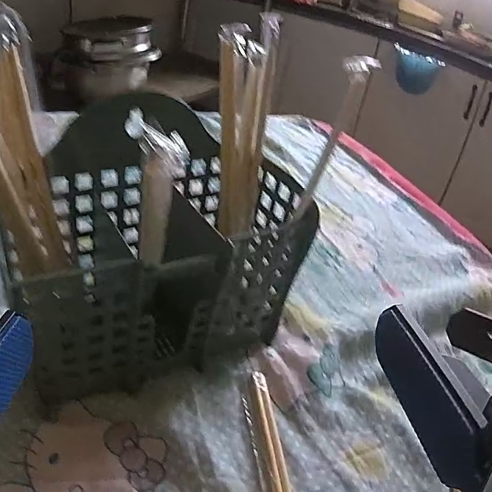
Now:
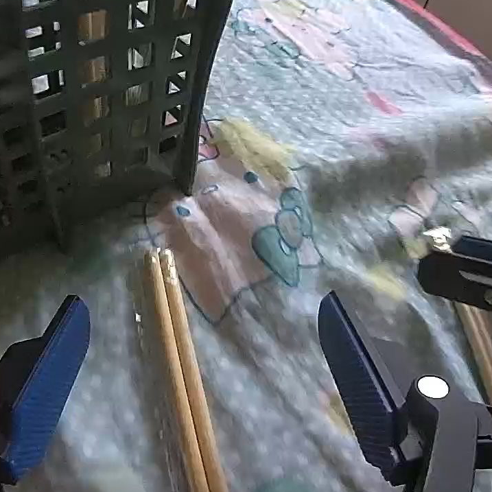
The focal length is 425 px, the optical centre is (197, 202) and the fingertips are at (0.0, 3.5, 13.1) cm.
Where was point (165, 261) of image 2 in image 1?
[260, 379]
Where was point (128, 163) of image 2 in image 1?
[243, 327]
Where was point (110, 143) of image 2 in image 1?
[237, 317]
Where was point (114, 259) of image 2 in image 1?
[232, 377]
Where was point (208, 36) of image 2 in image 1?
[294, 267]
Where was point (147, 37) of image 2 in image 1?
[268, 269]
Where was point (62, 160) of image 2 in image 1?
[216, 324]
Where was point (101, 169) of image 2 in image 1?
[231, 329]
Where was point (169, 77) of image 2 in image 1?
[272, 284]
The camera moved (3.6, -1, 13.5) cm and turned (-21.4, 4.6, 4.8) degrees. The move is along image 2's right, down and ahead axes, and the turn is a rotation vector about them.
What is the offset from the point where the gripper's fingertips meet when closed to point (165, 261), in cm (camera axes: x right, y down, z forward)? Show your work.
In image 1: (260, 379)
Lens distortion: too large to triangulate
Estimated depth ≈ 15.1 cm
Right of the camera = (x - centre x) × depth / focal length = (165 - 197) × 15.1 / 425 = -1.1 cm
Down from the camera = (y - centre y) × depth / focal length = (261 - 202) × 15.1 / 425 = 2.1 cm
From the fingertips = (right, down, depth) - fingertips = (-1.1, 2.1, 15.1) - (0.0, 3.5, 13.1) = (-1.1, -1.4, 2.0) cm
Is that point where the fingertips would close? no
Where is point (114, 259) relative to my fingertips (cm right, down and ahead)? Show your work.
In image 1: (232, 377)
Lens distortion: too large to triangulate
Estimated depth ≈ 15.2 cm
Right of the camera = (x - centre x) × depth / focal length = (114 - 197) × 15.2 / 425 = -3.0 cm
Down from the camera = (y - centre y) × depth / focal length = (259 - 202) × 15.2 / 425 = 2.0 cm
From the fingertips = (right, down, depth) - fingertips = (-3.0, 2.0, 15.2) - (0.0, 3.5, 13.1) = (-3.0, -1.5, 2.1) cm
Is that point where the fingertips would close? no
